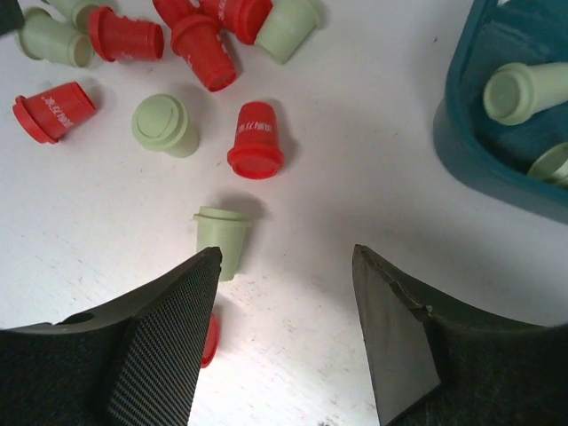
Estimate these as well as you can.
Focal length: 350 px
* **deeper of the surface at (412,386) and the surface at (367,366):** the surface at (367,366)
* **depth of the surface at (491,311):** 21.4 centimeters
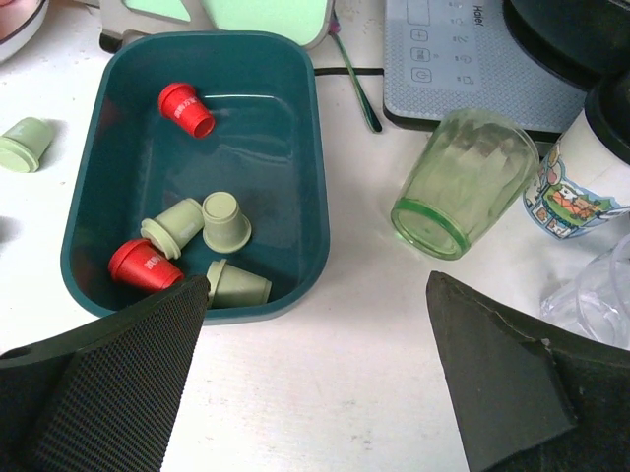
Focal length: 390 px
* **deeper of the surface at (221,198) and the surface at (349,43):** the surface at (349,43)
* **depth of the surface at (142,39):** 31.3 centimeters
